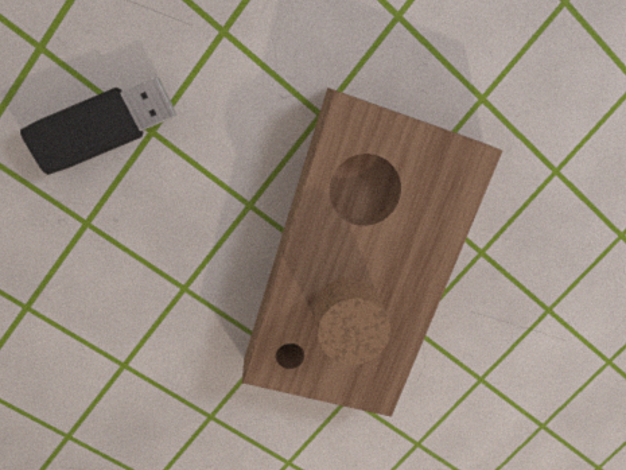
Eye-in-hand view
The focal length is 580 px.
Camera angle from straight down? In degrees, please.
17
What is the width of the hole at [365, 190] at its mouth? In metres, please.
0.023
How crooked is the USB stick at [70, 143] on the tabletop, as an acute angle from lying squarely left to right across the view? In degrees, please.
22
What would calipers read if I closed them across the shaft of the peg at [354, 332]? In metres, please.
0.022
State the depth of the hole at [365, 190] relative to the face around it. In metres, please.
0.008
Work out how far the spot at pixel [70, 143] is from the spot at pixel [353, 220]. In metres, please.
0.089
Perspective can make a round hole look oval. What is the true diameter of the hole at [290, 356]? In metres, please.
0.010
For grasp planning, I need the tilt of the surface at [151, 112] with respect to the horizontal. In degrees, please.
0
